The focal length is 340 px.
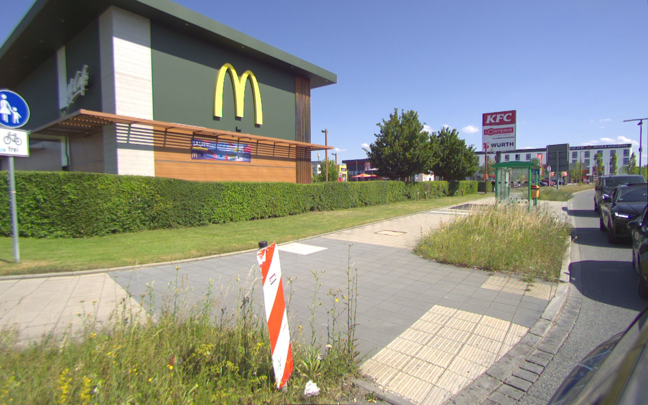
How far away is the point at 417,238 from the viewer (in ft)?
29.7

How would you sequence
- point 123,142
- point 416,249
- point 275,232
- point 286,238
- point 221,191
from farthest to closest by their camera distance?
point 123,142
point 221,191
point 275,232
point 286,238
point 416,249

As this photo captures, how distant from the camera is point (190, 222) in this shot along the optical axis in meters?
11.1

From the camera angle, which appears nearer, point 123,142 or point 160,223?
point 160,223

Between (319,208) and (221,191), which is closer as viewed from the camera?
(221,191)

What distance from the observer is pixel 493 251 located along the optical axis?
23.1 feet

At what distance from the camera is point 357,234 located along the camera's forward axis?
9.89m

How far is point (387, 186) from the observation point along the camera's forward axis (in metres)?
21.3

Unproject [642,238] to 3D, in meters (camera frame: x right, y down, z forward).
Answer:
(5.14, 0.62, 5.35)

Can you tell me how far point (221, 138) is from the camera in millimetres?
18710

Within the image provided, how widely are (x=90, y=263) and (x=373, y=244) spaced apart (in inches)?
235

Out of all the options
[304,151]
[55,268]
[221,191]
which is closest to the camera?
[55,268]

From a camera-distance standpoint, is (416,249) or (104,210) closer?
(416,249)

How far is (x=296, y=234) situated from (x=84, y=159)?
13805 mm

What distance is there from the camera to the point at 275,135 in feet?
71.9

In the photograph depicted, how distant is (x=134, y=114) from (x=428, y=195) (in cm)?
1971

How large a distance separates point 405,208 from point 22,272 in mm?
15764

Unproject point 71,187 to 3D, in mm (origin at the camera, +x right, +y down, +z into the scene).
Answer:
(-6505, -292, 8766)

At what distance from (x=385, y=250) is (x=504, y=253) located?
7.87 feet

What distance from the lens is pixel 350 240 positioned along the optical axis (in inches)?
354

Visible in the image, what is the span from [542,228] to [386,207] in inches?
416

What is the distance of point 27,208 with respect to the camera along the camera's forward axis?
343 inches

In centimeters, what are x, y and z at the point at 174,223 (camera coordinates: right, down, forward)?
(-459, 76, 1062)
